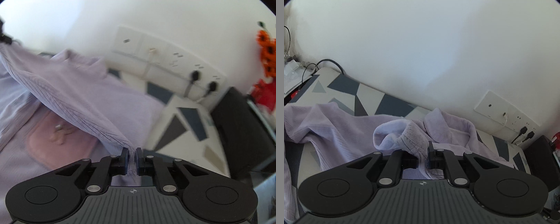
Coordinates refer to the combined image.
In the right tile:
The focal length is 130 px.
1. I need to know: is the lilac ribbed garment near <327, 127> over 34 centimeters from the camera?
No
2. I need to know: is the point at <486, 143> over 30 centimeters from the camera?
Yes
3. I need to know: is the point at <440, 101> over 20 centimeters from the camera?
Yes
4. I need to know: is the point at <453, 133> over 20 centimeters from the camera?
Yes
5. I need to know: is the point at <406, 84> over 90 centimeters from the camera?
No
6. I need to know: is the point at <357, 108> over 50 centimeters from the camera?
No
